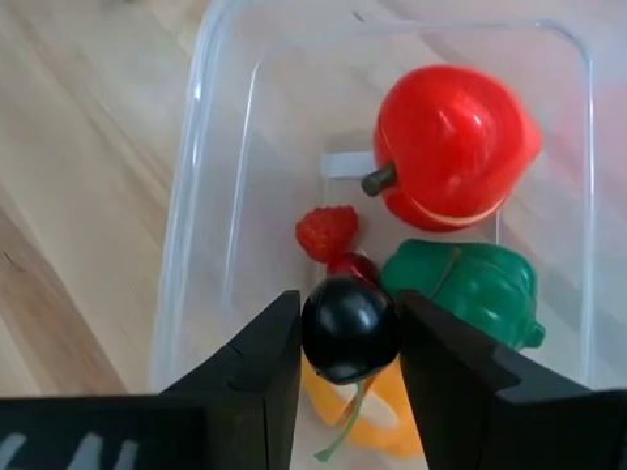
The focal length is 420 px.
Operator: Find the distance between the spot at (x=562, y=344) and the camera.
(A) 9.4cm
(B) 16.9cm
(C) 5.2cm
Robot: (B) 16.9cm
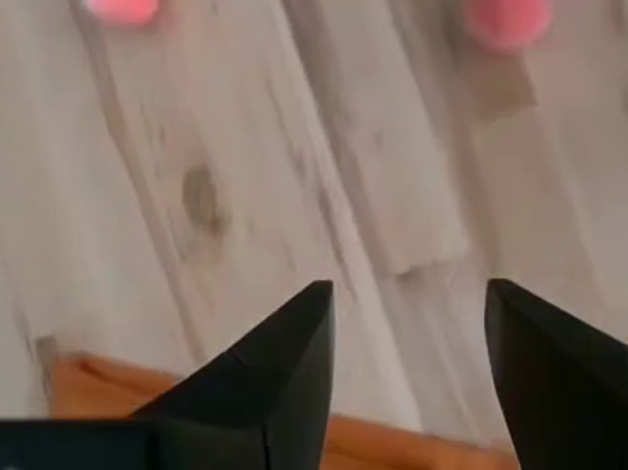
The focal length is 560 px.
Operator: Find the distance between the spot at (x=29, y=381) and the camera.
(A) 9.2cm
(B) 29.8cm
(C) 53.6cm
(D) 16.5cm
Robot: (B) 29.8cm
